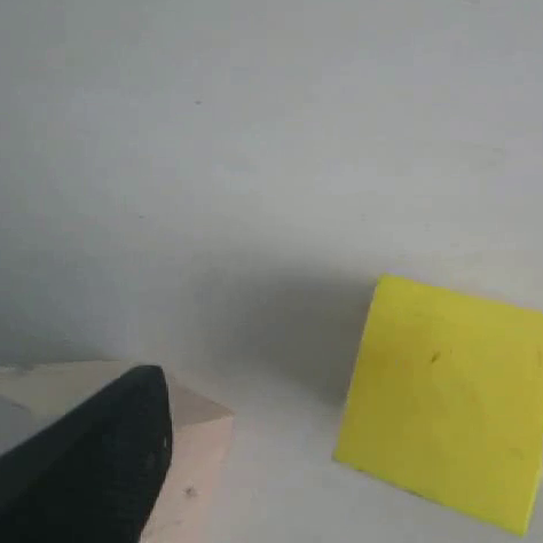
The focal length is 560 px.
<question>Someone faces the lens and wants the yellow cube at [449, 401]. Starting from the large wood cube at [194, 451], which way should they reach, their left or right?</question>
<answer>left</answer>
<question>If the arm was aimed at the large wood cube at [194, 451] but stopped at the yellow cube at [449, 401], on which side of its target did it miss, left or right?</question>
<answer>right</answer>
